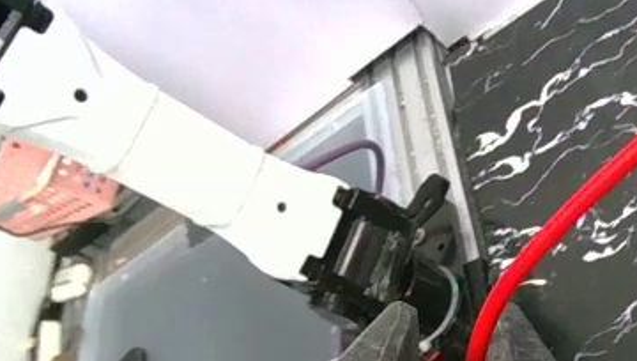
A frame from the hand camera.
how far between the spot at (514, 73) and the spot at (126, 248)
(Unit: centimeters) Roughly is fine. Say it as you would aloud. Fifty-six centimetres.
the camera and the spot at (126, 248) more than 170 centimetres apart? No.
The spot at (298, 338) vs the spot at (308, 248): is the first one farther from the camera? Yes.
